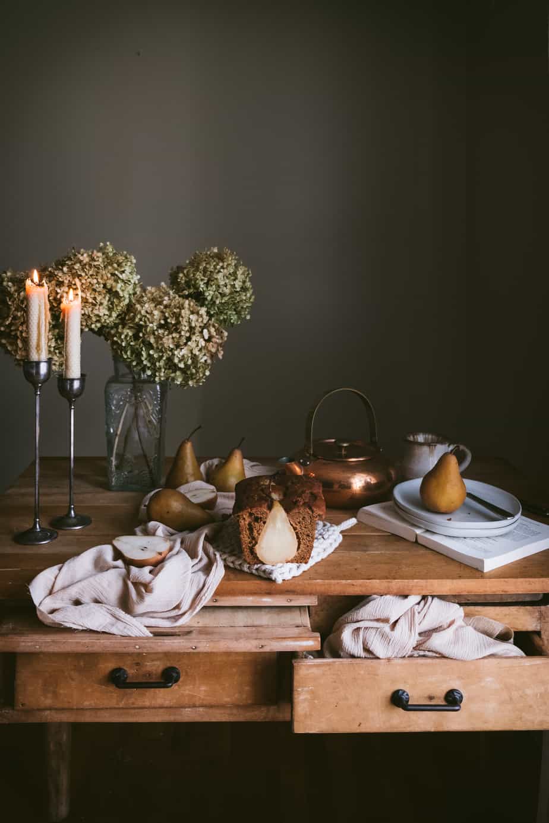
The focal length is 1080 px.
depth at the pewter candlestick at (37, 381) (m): 1.68
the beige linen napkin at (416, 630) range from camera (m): 1.53
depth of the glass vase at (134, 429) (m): 1.93
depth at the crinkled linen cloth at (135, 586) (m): 1.51
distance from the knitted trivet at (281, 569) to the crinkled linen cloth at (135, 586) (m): 0.21
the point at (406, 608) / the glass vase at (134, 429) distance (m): 0.63
